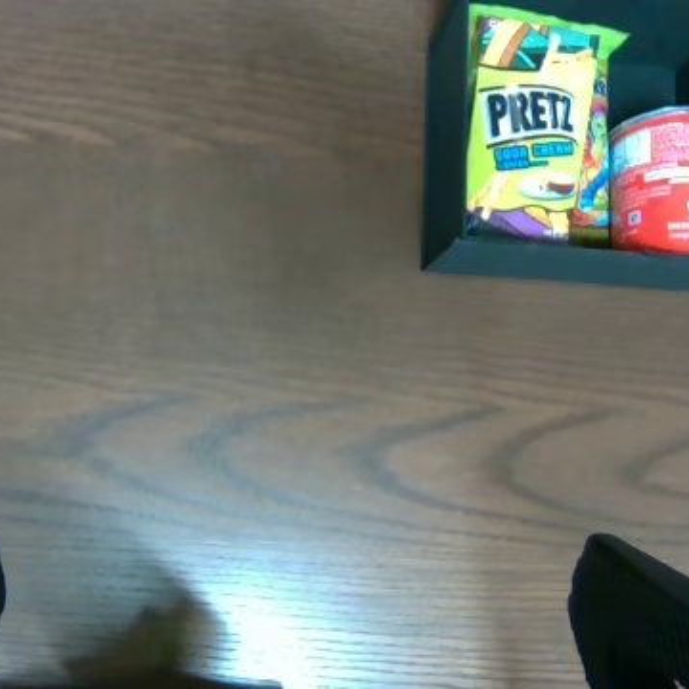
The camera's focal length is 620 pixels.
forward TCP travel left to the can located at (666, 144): 0.351 meters
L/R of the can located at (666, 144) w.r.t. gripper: right
